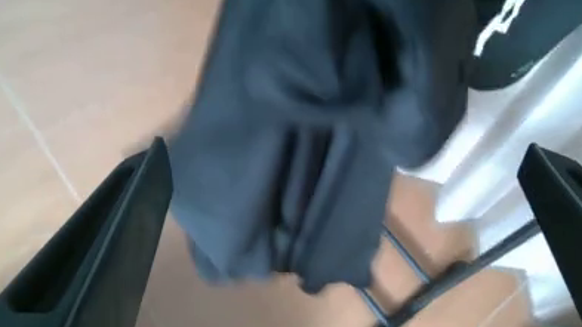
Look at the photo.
Depth reading at the point at (407, 218)?
[A] 1.3 m
[B] 0.5 m
[C] 0.8 m
=> [A]
Relative to the camera, is the point at (538, 82) nearer than the point at (15, 99)?
[A] No
[B] Yes
=> [B]
Where along the depth axis is the point at (95, 125), counting from the camera?
[A] 1.3 m
[B] 2.1 m
=> [A]
Work out how far the point at (458, 244) is from the camera's viewpoint.
[A] 1.3 m
[B] 0.8 m
=> [A]
Estimate how far from the lens the point at (74, 190) is.
[A] 1.2 m
[B] 5.7 m
[C] 2.6 m
[D] 12.5 m
=> [A]
What depth does the camera see the point at (199, 284) at?
[A] 1.1 m
[B] 0.7 m
[C] 2.0 m
[D] 3.3 m
=> [A]
What distance is there between the point at (15, 99) and the point at (199, 284)?
[A] 0.4 m
[B] 0.1 m
[C] 0.2 m
[D] 0.7 m
=> [D]
